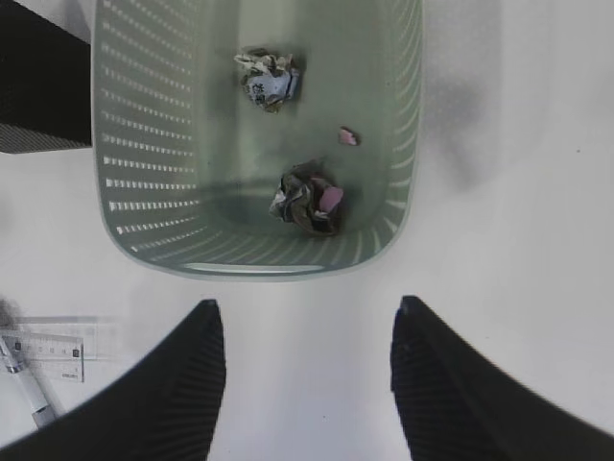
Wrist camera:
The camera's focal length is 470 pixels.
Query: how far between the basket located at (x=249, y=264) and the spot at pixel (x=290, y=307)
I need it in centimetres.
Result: Somewhere around 8.2 cm.
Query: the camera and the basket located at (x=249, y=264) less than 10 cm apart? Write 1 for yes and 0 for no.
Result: 0
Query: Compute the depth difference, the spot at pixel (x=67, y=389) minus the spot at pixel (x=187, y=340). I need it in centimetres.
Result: By about 23.8 cm.
